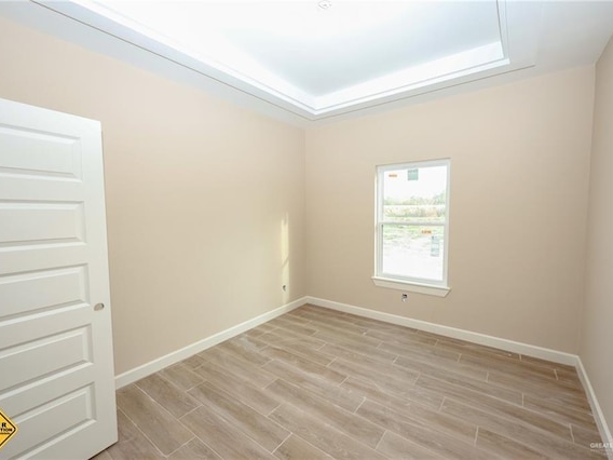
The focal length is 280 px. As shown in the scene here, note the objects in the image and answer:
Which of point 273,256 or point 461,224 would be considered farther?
point 273,256

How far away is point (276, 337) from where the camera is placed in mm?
3414

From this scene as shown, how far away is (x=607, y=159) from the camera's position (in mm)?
2127

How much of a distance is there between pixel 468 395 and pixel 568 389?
861 mm

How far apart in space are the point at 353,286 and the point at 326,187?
5.03ft

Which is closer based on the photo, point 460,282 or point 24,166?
point 24,166

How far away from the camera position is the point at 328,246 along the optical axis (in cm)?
437

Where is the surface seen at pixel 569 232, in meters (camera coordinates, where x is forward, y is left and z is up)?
(2.69, -2.49, -0.03)

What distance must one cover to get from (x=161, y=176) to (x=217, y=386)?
1.98m

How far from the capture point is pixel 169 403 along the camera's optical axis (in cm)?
225

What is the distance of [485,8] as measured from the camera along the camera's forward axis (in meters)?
2.16

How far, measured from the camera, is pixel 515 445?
5.97 ft

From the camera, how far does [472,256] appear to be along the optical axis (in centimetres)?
321

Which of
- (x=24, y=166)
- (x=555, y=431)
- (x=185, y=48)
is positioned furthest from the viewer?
(x=185, y=48)

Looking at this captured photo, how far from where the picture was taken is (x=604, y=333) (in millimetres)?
1977

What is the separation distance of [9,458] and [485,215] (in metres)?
4.09

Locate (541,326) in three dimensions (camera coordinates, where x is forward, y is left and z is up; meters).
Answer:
(2.85, -2.35, -0.97)

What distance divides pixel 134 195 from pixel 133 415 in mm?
1745

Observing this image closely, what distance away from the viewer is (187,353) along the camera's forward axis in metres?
2.96

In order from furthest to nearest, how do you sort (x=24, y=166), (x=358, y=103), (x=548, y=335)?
(x=358, y=103) → (x=548, y=335) → (x=24, y=166)

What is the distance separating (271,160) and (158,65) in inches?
66.8

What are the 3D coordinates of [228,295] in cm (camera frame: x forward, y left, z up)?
(338, 93, -78)
